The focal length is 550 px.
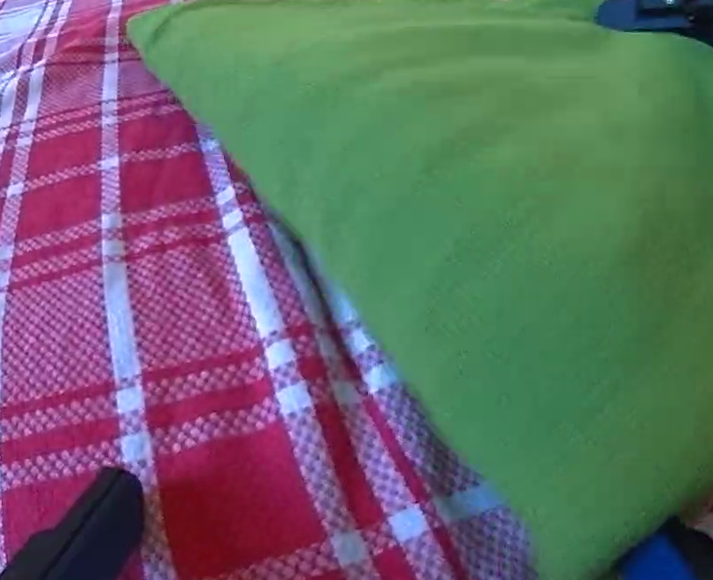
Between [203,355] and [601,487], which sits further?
[203,355]

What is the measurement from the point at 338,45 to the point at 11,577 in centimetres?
16.2

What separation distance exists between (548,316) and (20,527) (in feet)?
0.40

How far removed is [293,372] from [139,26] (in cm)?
21.5

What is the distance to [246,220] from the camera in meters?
0.17

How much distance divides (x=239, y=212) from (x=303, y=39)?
63mm

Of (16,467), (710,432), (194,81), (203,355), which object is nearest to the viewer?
(710,432)

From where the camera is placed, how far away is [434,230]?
0.370 ft

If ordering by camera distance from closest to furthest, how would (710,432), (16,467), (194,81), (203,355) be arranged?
1. (710,432)
2. (16,467)
3. (203,355)
4. (194,81)

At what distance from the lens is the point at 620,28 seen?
193 mm

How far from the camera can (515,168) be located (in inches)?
4.38

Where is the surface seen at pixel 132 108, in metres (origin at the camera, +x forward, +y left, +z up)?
(0.222, 0.102, 0.083)

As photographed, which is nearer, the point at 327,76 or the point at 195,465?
the point at 195,465

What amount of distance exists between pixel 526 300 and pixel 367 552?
62 millimetres

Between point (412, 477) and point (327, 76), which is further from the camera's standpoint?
point (327, 76)

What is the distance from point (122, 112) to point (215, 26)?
0.186 ft

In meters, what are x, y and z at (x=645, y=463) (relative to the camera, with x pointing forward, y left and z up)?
(0.082, -0.051, -0.030)

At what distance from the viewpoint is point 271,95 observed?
0.16 m

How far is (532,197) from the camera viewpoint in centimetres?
10.6

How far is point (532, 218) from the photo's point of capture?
0.341 ft

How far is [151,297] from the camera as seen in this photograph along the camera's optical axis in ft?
0.48

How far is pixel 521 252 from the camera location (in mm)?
102

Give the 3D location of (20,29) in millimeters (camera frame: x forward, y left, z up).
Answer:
(299, 239, 188)
